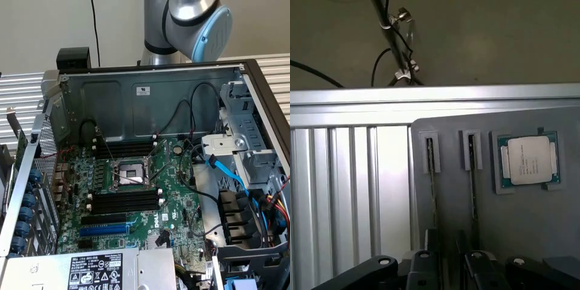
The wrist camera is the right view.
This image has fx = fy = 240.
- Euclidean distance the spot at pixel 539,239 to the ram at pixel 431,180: 4.8 inches
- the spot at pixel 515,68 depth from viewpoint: 43.9 inches
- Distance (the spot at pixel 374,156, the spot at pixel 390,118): 1.6 inches
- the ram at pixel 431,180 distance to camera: 8.3 inches
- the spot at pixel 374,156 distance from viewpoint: 9.3 inches
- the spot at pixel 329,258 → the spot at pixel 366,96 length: 6.5 inches
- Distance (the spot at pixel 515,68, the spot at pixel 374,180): 41.5 inches
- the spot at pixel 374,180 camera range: 9.3 inches
